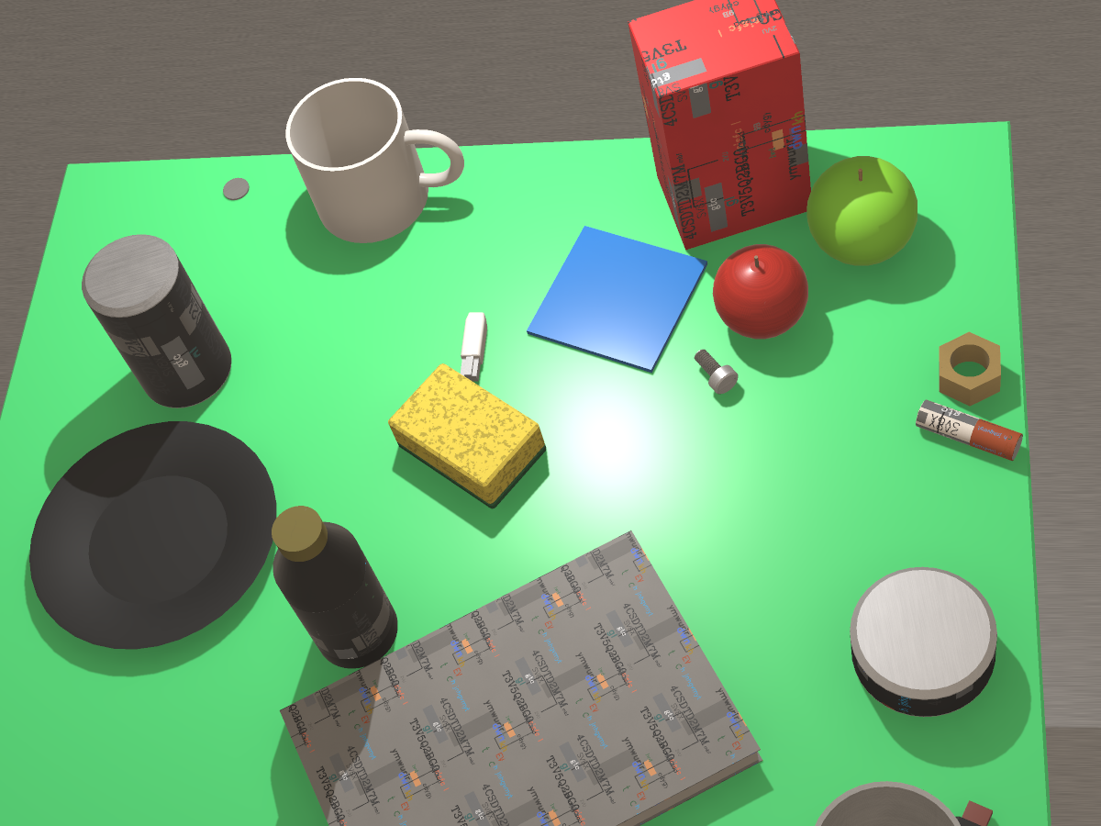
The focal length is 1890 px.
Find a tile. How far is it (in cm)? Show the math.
Position in the image: (617, 298)
Edges: (555, 278), (680, 317)
Apparent size = √((680 - 555)² + (317 - 278)²) = 131 px
Actual size ≈ 9.5 cm
Depth = focal length × actual size / apparent size = 1890 × 9.5 / 131 = 137.1 cm
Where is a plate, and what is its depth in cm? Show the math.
Position in the image: (152, 535)
Edges: (44, 607), (261, 462)
Apparent size = √((261 - 44)² + (607 - 462)²) = 261 px
Actual size ≈ 17.0 cm
Depth = focal length × actual size / apparent size = 1890 × 17.0 / 261 = 123.1 cm
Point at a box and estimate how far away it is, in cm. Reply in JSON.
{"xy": [724, 115], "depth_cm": 121.8}
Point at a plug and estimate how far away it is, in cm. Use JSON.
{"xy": [473, 345], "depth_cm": 129.7}
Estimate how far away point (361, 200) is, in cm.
133.5
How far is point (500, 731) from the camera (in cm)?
114.0
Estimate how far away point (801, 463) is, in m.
1.222
